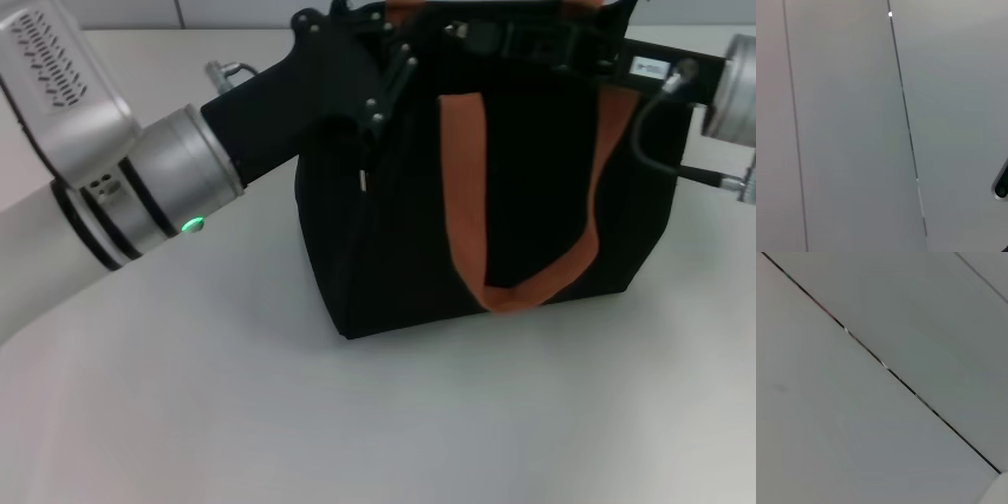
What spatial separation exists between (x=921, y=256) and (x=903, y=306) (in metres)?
0.13

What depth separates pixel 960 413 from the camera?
2.652 ft

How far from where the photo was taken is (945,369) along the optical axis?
72.3 cm

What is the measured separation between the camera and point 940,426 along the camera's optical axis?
88.3cm

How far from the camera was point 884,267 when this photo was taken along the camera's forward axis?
0.63m

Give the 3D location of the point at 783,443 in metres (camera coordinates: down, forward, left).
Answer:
(0.115, 0.817, 0.172)

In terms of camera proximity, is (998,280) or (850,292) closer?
(998,280)

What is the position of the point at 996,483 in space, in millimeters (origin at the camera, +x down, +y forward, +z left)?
(201, 863, -219)

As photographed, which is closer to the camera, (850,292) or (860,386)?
(850,292)

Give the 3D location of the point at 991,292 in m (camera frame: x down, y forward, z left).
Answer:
(-0.098, 0.510, -0.125)

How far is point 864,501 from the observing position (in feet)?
2.71

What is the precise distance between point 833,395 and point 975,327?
35.6 cm

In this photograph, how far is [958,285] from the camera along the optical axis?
542mm

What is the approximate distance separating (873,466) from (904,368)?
0.19m

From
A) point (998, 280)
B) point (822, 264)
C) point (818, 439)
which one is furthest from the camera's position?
point (818, 439)

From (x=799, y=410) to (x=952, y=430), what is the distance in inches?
11.64

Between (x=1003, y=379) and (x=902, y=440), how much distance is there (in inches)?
11.65

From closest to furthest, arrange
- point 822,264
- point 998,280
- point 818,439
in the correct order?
point 998,280, point 822,264, point 818,439

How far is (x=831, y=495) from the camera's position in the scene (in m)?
0.82

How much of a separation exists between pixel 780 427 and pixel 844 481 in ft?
0.49

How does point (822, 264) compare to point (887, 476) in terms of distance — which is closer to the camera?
point (822, 264)

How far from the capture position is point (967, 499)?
0.87m

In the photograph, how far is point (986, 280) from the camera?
50.0 centimetres
